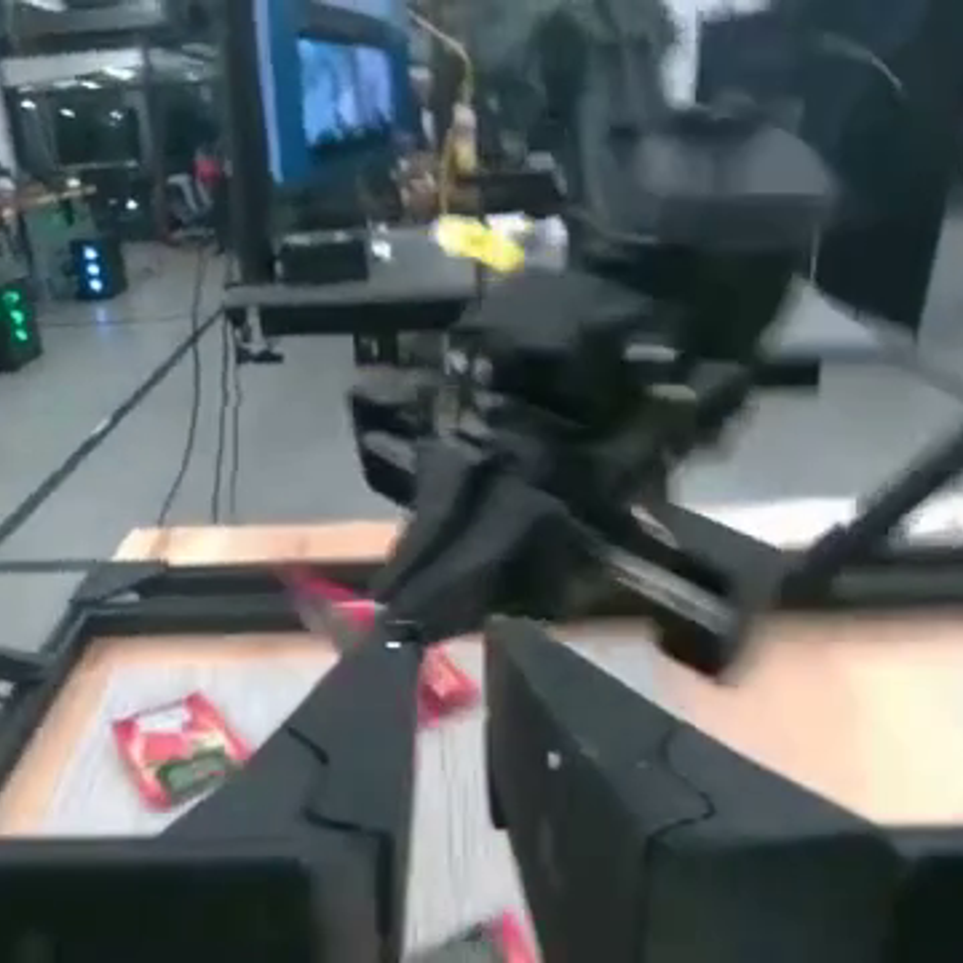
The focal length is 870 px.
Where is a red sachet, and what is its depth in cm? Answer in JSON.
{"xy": [177, 744], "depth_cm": 50.3}
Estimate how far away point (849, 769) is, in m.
0.454
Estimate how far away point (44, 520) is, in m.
2.910
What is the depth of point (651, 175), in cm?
30.4
